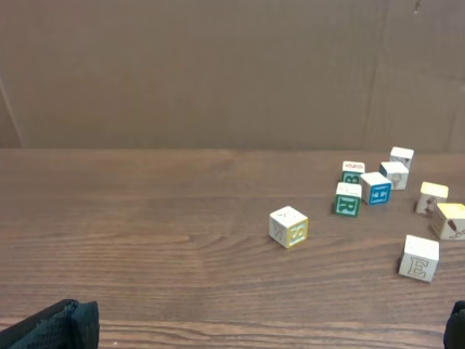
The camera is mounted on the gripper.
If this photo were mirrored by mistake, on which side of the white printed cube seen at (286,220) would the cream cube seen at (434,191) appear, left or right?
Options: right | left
left

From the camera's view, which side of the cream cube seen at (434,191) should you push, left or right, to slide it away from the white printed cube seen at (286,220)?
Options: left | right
left

